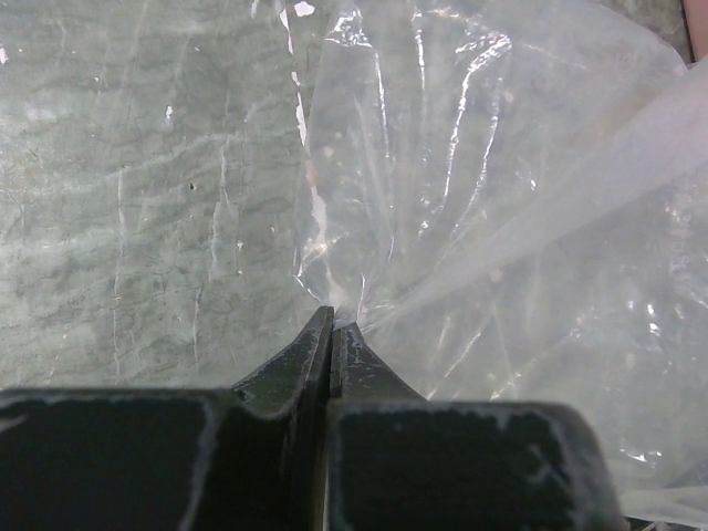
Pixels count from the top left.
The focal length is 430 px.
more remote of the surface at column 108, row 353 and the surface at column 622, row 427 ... surface at column 622, row 427
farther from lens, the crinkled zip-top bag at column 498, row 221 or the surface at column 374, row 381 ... crinkled zip-top bag at column 498, row 221
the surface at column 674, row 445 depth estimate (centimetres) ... 25
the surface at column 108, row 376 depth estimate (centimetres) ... 13
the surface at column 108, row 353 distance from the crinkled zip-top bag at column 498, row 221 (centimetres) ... 18
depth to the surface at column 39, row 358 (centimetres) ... 12
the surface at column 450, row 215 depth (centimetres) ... 21
